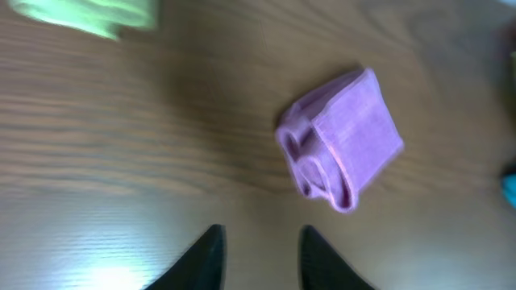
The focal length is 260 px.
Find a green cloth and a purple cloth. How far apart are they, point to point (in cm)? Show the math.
Green cloth: pixel (95, 16), depth ~ 21.5 cm
Purple cloth: pixel (339, 139), depth ~ 28.1 cm
Difference in the image plane ~ 24.4 cm
Depth difference = 28.1 - 21.5 = 6.6 cm
Distance = sqrt(difference in the image plane**2 + depth difference**2) = sqrt(24.4**2 + 6.6**2) = 25.3 cm
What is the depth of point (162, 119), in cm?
25.4
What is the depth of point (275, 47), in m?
0.30
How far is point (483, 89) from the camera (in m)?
0.45
